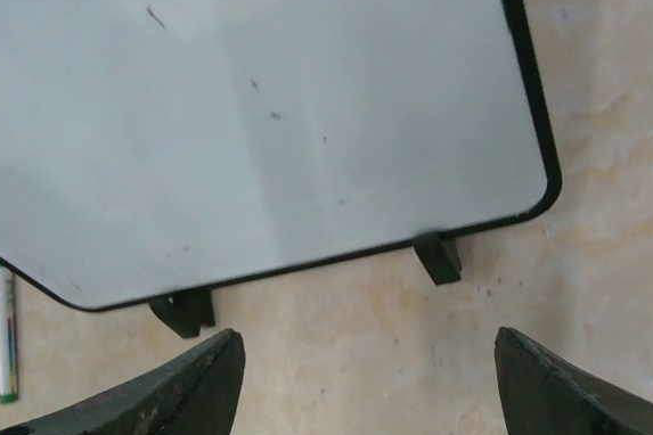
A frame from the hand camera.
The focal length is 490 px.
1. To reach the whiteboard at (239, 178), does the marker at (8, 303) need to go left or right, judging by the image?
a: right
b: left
a
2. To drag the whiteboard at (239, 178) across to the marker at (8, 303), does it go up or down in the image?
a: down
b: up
a
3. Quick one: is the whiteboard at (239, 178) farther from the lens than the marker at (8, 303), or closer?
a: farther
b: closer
b
